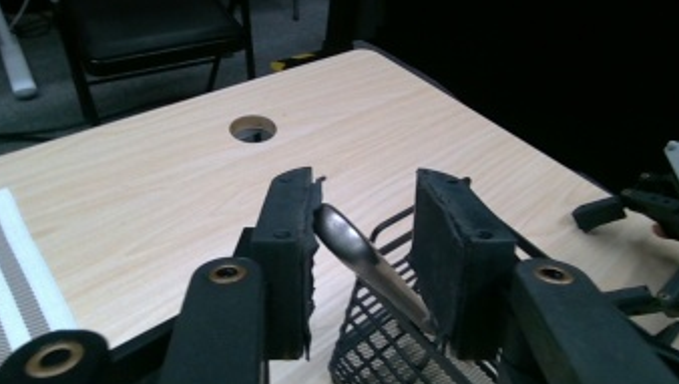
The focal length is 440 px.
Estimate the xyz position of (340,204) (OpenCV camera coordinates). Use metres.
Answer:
(0.001, 0.011, 0.395)

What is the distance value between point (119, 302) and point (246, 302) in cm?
28.2

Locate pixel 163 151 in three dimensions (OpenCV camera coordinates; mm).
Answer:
(-170, -39, 418)

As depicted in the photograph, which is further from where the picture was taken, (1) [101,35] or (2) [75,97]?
(2) [75,97]

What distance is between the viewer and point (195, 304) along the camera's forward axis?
6.3 cm

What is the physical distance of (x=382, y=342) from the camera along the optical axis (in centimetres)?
29.5

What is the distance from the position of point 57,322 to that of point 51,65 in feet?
5.73

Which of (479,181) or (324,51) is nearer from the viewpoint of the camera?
(479,181)

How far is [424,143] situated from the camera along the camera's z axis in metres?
0.48

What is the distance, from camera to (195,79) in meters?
1.67

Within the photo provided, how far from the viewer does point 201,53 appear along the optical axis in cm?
106.4

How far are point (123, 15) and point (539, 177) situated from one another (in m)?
1.05

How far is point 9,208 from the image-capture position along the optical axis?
34.8cm

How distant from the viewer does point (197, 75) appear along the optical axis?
66.85 inches

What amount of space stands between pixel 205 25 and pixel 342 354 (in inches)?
39.79

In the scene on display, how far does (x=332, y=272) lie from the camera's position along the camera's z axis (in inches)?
13.44

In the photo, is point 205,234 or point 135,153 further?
point 135,153

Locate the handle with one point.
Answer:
(370,258)
